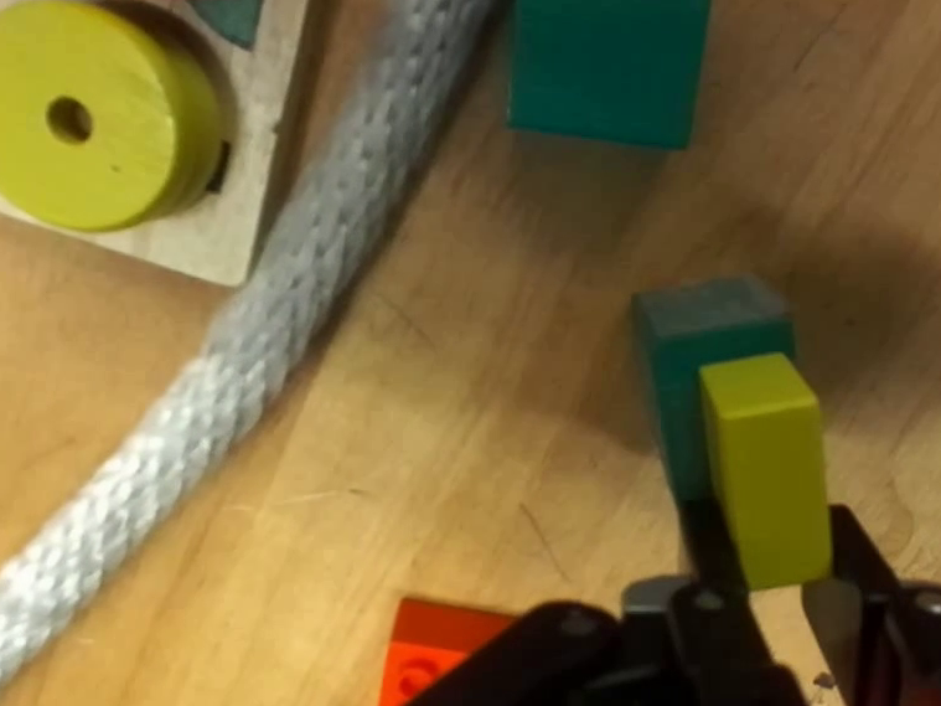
need distance the dark green block seen at (609, 47) to the small yellow block seen at (764, 411)
Roughly is fine. Answer: 70 millimeters
Give me a length estimate for the small yellow block seen at (764, 411). Roughly is fine. Answer: 40 millimeters
Do you know how wide the small yellow block seen at (764, 411) is? Roughly is fine. Answer: 18 millimeters
